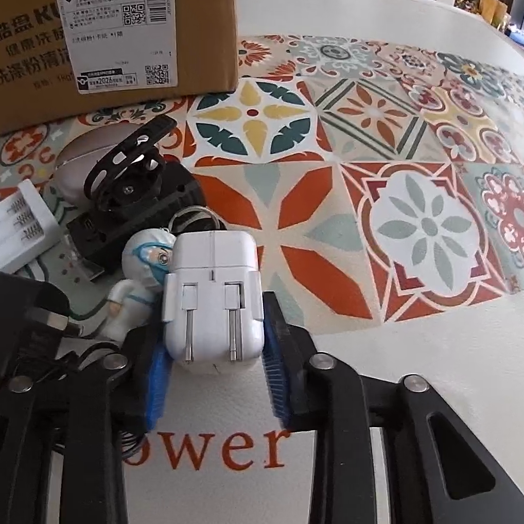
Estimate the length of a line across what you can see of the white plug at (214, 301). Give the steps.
True span ≈ 3.0 cm
Edge pixels: (163, 303), (261, 301)
Apparent span = √((261 − 163)² + (303 − 301)²) = 98 px
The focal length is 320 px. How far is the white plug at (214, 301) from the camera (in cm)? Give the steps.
Distance = focal length × true span ÷ apparent span = 320 × 3.0 ÷ 98 = 9.8 cm
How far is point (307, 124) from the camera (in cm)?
20.1
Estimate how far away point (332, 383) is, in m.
0.068
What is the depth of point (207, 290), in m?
0.095
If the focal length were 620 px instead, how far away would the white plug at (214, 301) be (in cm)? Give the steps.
Distance = focal length × true span ÷ apparent span = 620 × 3.0 ÷ 98 = 19.0 cm
